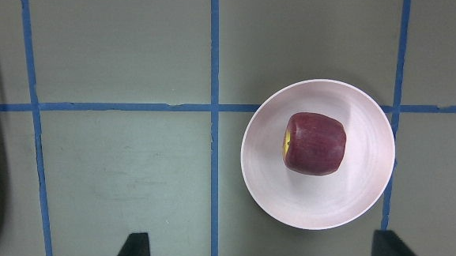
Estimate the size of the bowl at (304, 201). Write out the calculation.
Real span ≈ 19.7 cm
Edge pixels: (293, 226), (341, 82)
Span in pixels = sqrt((341 - 293)^2 + (226 - 82)^2) = 152 px
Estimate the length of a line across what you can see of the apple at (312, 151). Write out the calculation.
Real span ≈ 7.2 cm
Edge pixels: (309, 174), (319, 114)
Span in pixels = sqrt((319 - 309)^2 + (174 - 114)^2) = 61 px
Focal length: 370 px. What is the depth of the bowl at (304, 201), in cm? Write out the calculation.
Distance from the camera = focal length * real span / span in pixels = 370 * 19.7 / 152 = 48.0 cm
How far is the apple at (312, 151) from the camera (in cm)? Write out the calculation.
Distance from the camera = focal length * real span / span in pixels = 370 * 7.2 / 61 = 43.7 cm
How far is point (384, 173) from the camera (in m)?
0.484
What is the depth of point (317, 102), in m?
0.484
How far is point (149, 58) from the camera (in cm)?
48.0
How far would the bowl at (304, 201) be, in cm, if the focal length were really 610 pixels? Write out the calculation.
Distance from the camera = focal length * real span / span in pixels = 610 * 19.7 / 152 = 79.1 cm
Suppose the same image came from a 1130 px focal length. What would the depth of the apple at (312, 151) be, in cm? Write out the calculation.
Distance from the camera = focal length * real span / span in pixels = 1130 * 7.2 / 61 = 133.4 cm
